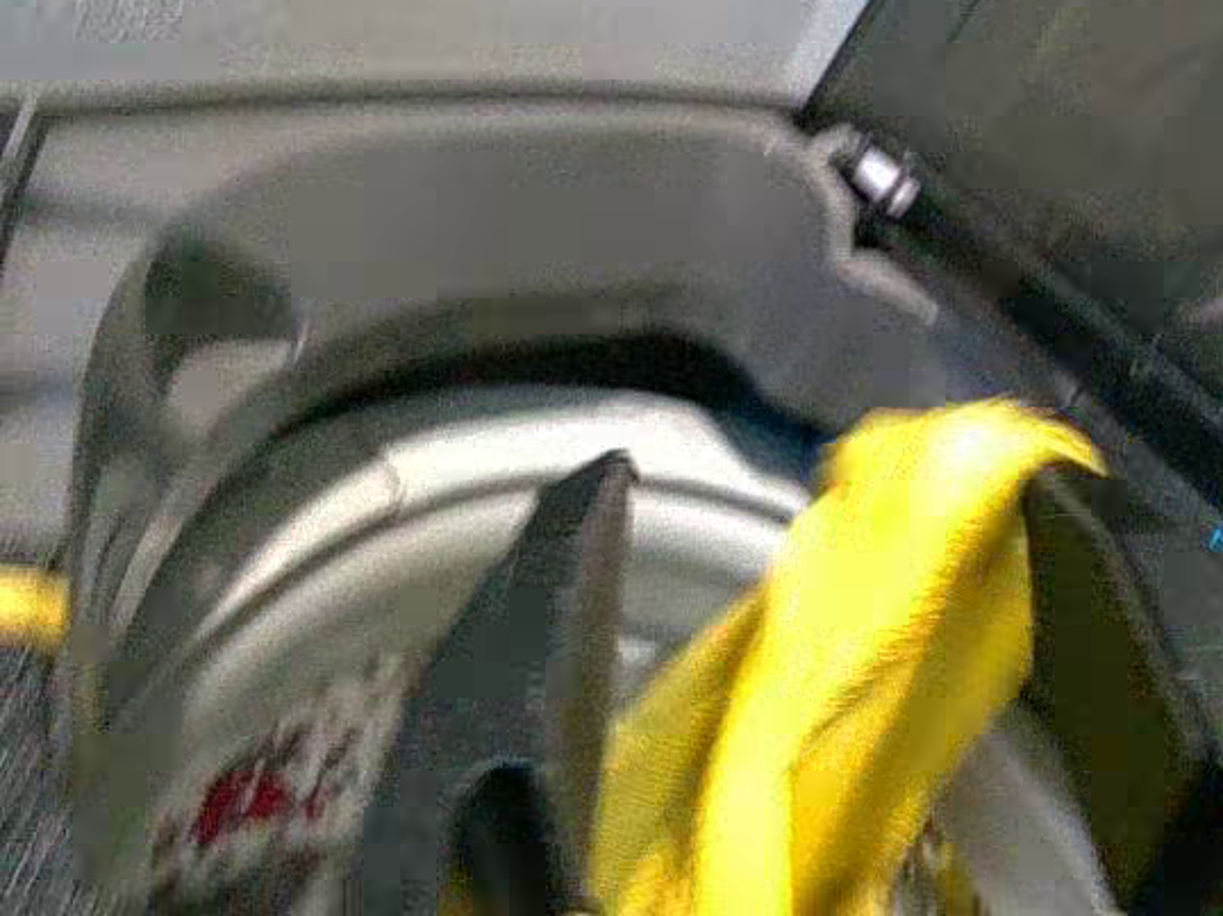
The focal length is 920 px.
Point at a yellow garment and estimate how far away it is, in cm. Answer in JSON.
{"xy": [780, 762], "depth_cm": 10.1}
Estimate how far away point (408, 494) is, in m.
0.328
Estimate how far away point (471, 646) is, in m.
0.075
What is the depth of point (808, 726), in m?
0.102
